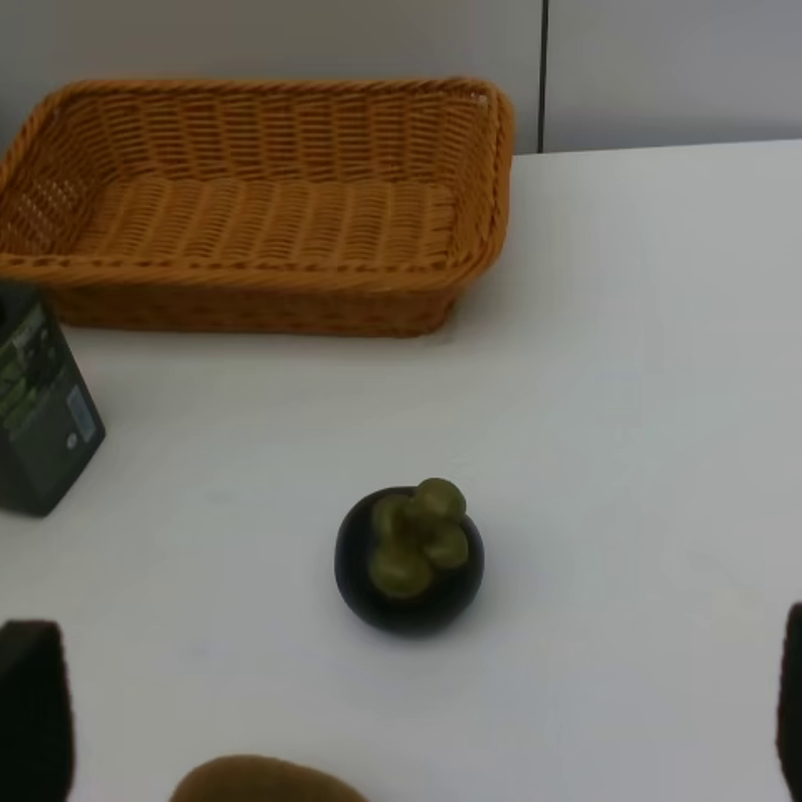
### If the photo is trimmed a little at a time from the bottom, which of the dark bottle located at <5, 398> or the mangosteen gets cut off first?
the mangosteen

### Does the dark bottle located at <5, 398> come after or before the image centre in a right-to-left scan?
after

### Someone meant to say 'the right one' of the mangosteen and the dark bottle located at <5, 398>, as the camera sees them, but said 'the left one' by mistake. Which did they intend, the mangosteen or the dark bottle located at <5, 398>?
the mangosteen

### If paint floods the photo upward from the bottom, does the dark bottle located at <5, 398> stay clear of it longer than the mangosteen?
yes

